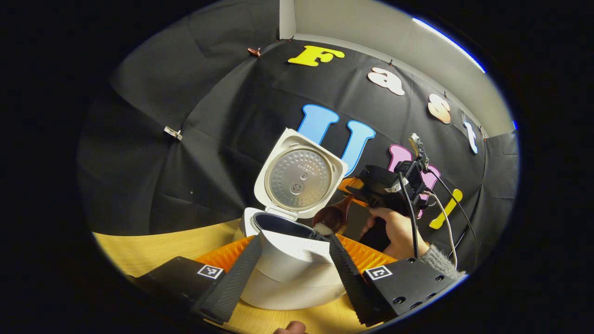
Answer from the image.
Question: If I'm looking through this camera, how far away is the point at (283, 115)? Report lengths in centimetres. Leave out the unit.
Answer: 61.5

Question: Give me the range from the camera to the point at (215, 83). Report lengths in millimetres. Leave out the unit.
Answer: 540

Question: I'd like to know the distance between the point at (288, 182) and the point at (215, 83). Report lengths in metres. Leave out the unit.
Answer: 0.675

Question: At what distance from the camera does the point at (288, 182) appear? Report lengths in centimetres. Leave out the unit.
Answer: 41.5

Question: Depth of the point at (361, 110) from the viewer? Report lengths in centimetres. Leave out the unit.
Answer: 58.0

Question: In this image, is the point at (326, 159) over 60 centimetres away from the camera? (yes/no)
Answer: No

